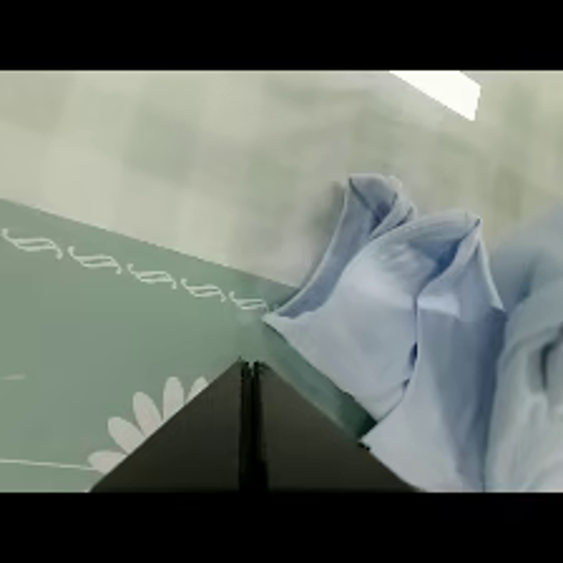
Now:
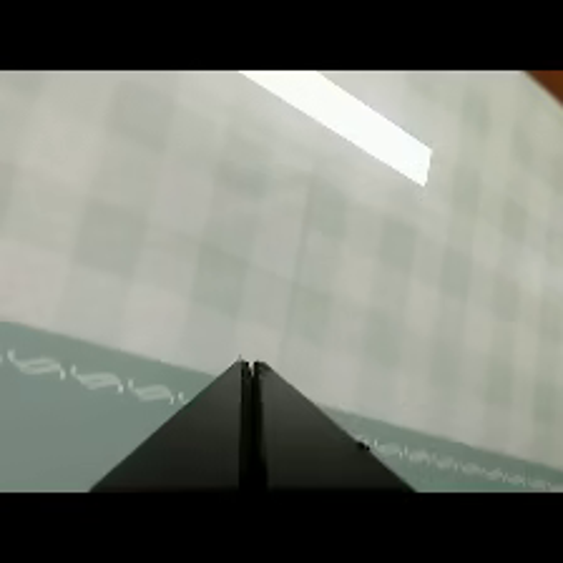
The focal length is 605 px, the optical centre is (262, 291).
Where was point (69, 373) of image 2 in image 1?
[126, 269]
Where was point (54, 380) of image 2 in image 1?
[111, 275]
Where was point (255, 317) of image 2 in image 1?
[304, 222]
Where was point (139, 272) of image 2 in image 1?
[191, 173]
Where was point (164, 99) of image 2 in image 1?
out of view
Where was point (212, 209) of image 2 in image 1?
[262, 111]
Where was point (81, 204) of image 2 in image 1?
[134, 103]
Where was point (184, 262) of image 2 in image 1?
[235, 164]
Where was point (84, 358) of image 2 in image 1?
[139, 255]
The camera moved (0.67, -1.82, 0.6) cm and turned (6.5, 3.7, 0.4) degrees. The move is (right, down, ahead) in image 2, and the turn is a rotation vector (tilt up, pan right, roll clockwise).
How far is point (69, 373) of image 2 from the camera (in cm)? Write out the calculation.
Match in image 1: (126, 269)
Lens distortion: small
With the camera's turn undone = (126, 269) rotated by (-6.5, -3.7, -0.4) degrees = (84, 339)
Disparity in y = 339 − 373 = -34 px
Pixels from centre = 339 − 291 = 48 px
Depth = (focal length × move down − pixels from centre × move ahead) / disparity = (605 × (-1.82) − 48 × 0.6) / (-34) = (-1101.1 − 28.8) / (-34) = -1129.9 / (-34) = 33.2 cm
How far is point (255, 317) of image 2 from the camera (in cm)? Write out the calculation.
Match in image 1: (304, 222)
Lens distortion: small
With the camera's turn undone = (304, 222) rotated by (-6.5, -3.7, -0.4) degrees = (264, 291)
Disparity in y = 291 − 317 = -26 px
Pixels from centre = 291 − 291 = 0 px
Depth = (focal length × move down − pixels from centre × move ahead) / disparity = (605 × (-1.82) − 0 × 0.6) / (-26) = (-1101.1 − 0) / (-26) = -1101.1 / (-26) = 42.3 cm
